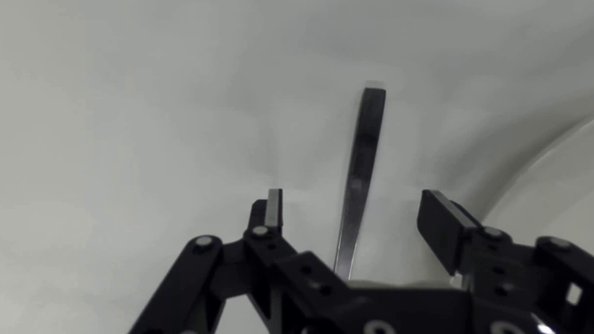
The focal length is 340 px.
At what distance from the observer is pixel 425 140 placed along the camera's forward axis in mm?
170

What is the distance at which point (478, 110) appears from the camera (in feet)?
0.55

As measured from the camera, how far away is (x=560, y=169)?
0.17 m

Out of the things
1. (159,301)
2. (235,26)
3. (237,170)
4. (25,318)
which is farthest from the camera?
(25,318)

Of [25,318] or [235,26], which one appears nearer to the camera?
[235,26]

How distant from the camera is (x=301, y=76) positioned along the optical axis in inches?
6.22

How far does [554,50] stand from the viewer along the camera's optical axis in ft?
0.52

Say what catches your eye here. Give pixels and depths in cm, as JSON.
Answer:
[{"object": "dark metal knife", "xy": [368, 127], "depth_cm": 16.4}]

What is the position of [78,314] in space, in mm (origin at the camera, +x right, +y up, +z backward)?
(-132, -89, -200)

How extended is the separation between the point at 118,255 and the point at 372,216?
0.14m

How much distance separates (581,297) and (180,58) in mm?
170

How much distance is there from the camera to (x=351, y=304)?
7.7cm

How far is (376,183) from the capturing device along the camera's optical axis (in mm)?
177

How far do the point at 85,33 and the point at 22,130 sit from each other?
0.06 metres

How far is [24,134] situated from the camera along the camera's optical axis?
0.16 m

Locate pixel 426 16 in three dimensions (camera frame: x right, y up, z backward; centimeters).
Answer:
(5.7, 6.7, -15.1)

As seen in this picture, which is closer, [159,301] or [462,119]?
[159,301]

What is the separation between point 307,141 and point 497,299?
0.11 meters
